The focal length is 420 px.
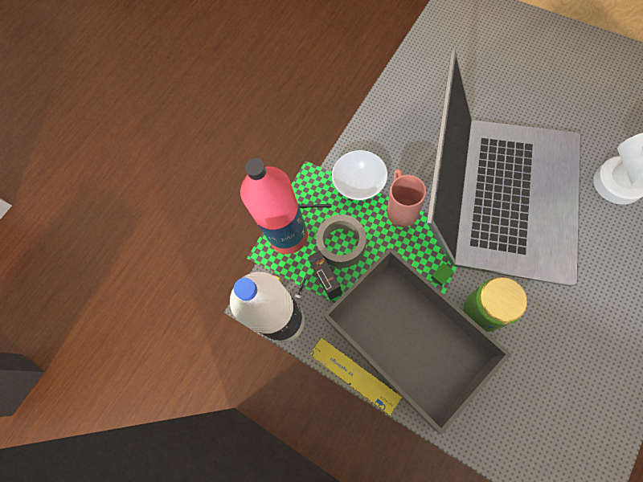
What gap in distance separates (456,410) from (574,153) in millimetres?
617

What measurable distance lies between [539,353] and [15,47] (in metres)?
2.581

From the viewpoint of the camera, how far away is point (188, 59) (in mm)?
1937

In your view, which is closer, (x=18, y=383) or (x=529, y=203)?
(x=529, y=203)

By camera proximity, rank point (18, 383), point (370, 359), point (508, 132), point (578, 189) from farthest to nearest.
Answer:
point (18, 383)
point (508, 132)
point (578, 189)
point (370, 359)

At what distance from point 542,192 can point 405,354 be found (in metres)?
0.456

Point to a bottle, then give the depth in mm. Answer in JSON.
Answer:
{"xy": [274, 206], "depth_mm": 693}

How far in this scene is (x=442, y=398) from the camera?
0.792 metres

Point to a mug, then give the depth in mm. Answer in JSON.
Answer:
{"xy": [407, 196], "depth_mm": 915}

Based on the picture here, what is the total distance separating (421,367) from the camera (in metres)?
0.813

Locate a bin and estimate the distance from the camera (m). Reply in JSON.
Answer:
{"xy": [416, 340], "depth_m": 0.831}

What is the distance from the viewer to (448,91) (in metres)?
0.763

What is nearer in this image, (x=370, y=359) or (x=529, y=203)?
(x=370, y=359)

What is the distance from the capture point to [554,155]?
923 millimetres

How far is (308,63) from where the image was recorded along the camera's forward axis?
1.866 m

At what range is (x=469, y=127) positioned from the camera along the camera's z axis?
3.103 feet

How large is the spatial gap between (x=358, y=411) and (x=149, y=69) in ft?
5.683

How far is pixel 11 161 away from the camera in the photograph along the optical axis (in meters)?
1.840

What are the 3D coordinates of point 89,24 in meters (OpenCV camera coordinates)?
(-1.146, -1.071, 2.067)

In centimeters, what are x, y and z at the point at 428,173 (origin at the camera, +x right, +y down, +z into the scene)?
(24.4, -15.4, 95.1)

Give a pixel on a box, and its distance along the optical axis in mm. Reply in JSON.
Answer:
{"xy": [356, 376], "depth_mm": 791}
